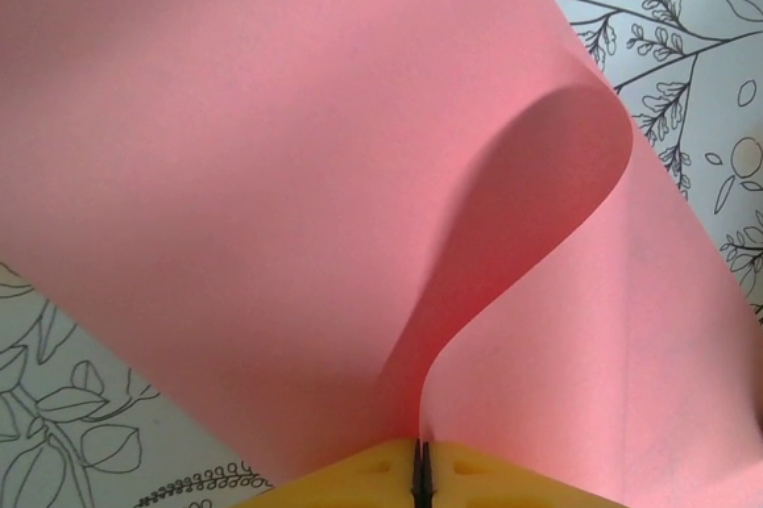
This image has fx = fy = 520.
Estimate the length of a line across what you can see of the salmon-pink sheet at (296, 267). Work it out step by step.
Real size ≈ 13.6 cm
Edge pixels: (12, 267), (724, 267)
Size in the image = 724 − 12 = 712 px
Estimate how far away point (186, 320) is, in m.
0.084
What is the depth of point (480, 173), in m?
0.096
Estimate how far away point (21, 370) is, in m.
0.078
